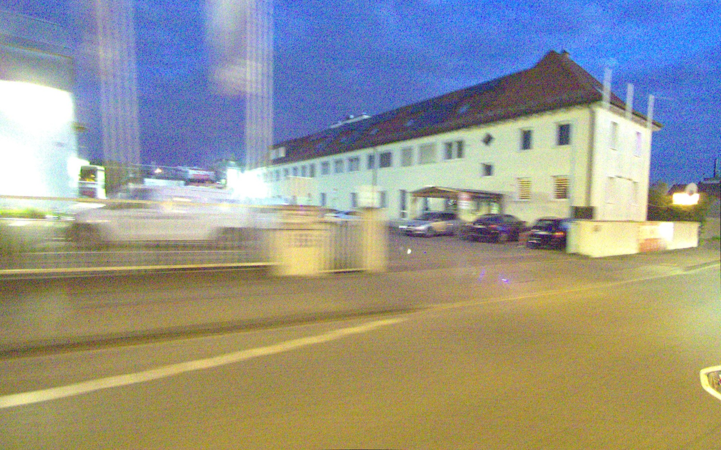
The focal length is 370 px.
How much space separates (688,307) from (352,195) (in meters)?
31.7

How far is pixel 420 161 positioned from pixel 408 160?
150 cm

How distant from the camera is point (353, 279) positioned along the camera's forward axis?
8.25 meters

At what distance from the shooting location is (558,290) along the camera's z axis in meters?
8.72

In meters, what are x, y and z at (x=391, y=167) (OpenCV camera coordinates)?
(2.55, -5.16, 32.80)

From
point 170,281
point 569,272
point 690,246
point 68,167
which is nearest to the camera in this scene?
point 170,281

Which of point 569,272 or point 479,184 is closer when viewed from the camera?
point 569,272

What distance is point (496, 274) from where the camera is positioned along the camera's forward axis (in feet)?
32.3

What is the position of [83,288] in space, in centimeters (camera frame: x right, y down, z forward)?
(-468, 98, 617)

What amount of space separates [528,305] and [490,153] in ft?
63.7

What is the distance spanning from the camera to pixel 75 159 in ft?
104

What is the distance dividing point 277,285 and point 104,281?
292cm

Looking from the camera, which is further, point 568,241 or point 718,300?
point 568,241

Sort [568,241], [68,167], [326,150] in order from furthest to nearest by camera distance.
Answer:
[326,150] > [68,167] > [568,241]

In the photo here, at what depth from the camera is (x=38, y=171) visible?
25590 mm

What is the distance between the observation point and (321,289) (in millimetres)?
7112

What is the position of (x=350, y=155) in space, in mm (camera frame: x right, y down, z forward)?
(-1241, -7040, 37575)

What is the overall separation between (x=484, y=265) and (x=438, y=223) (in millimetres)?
11506

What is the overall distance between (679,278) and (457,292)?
8.30 meters

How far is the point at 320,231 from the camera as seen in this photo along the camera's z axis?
8171 mm

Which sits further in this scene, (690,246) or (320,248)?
(690,246)

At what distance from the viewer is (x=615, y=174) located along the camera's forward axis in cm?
2150

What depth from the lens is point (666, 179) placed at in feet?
80.9
